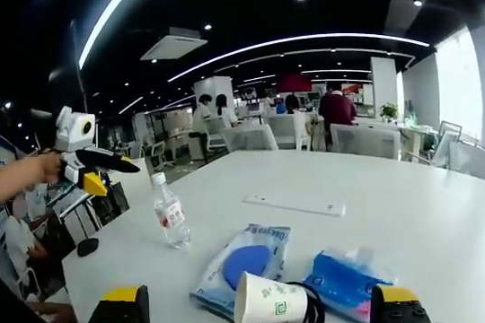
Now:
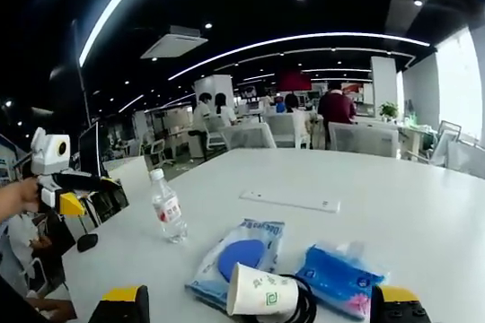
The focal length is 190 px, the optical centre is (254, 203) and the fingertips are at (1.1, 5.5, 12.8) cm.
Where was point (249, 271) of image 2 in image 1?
[257, 280]
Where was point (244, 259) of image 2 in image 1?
[250, 266]
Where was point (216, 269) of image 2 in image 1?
[222, 276]
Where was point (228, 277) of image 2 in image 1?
[234, 285]
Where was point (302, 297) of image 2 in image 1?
[311, 305]
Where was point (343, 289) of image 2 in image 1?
[352, 296]
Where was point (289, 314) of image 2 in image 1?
out of view
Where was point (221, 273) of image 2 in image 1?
[226, 280]
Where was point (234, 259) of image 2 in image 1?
[241, 267]
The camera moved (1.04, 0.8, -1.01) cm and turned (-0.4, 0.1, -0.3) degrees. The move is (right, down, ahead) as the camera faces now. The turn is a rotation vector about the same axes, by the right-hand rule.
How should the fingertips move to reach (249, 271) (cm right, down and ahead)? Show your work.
Match in image 1: (257, 280)
Lens distortion: small
Corrected for the turn = (257, 280) rotated by (0.4, -0.1, 0.3) degrees = (256, 278)
Shift in x = 256 - 249 = 7 px, too small to triangulate
Depth ≈ 24.0 cm
Right of the camera ≈ -0.7 cm
Down from the camera ≈ 9.0 cm
From the fingertips = (right, down, depth) - fingertips = (-0.7, 9.0, 24.0) - (1.1, 5.5, 12.8) = (-1.8, 3.5, 11.2) cm
Between the fingers? no
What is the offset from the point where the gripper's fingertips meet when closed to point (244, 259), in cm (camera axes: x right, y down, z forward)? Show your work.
Match in image 1: (250, 266)
Lens distortion: small
Corrected for the turn = (250, 266) rotated by (0.4, -0.1, 0.3) degrees = (249, 265)
Shift in y = 265 - 259 = 6 px, too small to triangulate
Depth ≈ 36.8 cm
Right of the camera ≈ -2.0 cm
Down from the camera ≈ 11.2 cm
From the fingertips = (right, down, depth) - fingertips = (-2.0, 11.2, 36.8) - (1.1, 5.5, 12.8) = (-3.1, 5.7, 24.0) cm
Between the fingers? no
